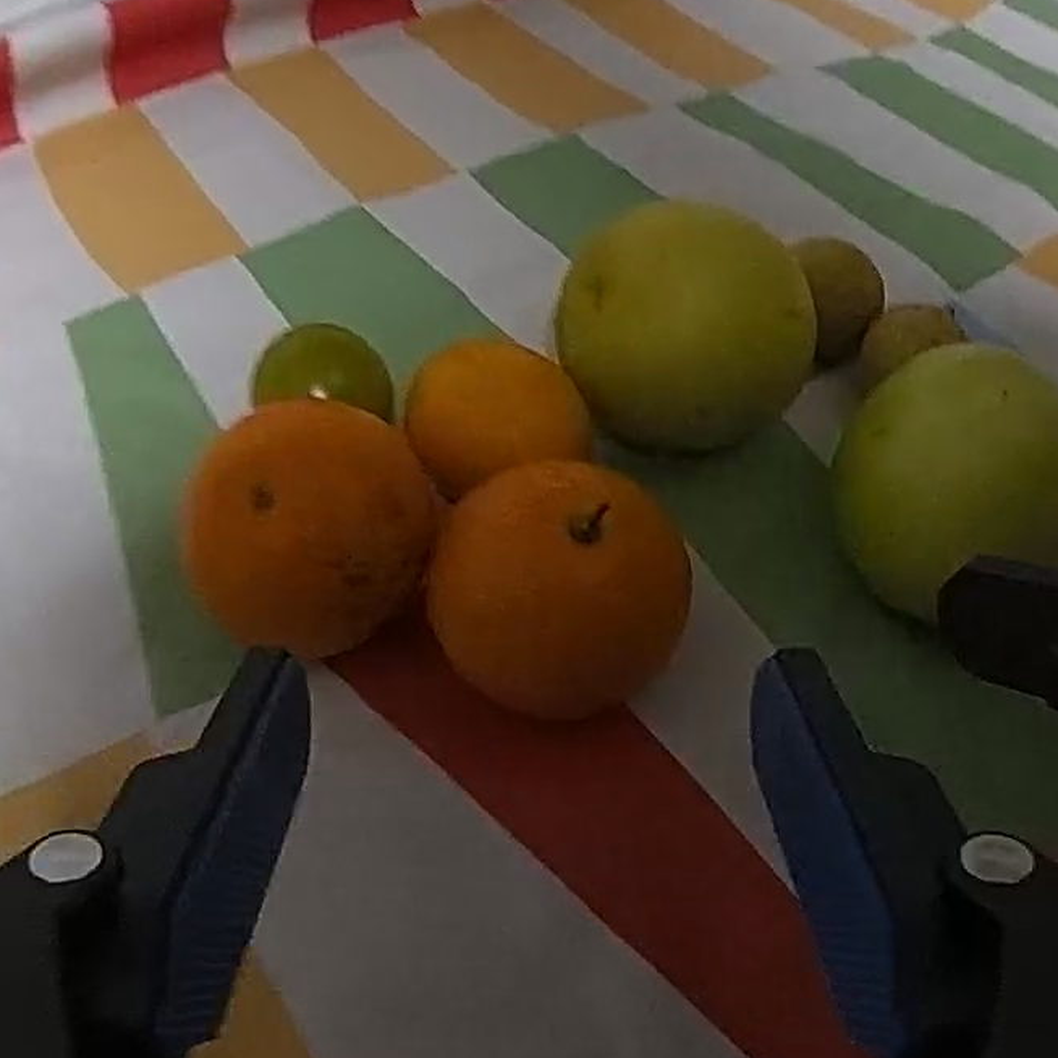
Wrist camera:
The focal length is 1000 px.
For my lab report, what is the width of the big yellow-green fruit seen at x=688, y=327?
A. 0.05 m
B. 0.07 m
C. 0.02 m
D. 0.03 m
Answer: A
